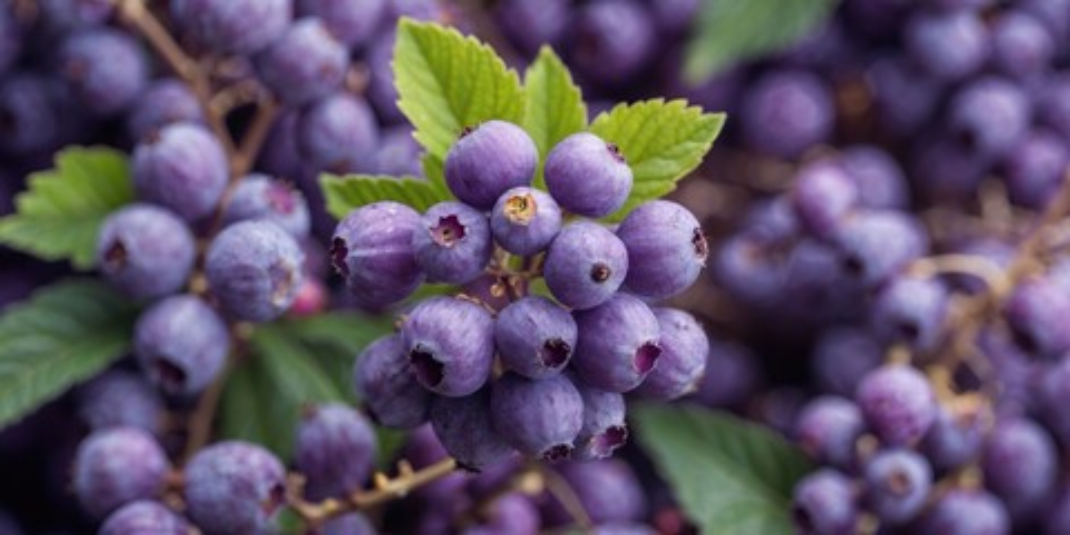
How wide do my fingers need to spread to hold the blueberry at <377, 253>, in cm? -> 1.2 cm
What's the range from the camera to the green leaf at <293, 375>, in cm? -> 31.1 cm
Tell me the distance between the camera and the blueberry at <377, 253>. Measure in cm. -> 25.5 cm
